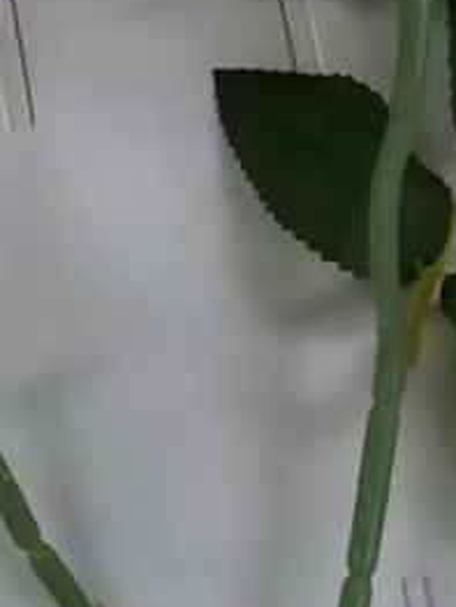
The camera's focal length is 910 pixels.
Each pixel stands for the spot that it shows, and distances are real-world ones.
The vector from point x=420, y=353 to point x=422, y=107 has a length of 51mm.
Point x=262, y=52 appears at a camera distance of 197mm.
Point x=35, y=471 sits 182mm from the camera.
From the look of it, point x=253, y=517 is 183mm from the camera.
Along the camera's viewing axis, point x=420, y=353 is 189mm out.
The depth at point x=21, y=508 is 180mm.
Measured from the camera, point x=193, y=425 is 185mm away.
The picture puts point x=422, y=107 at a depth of 195mm.
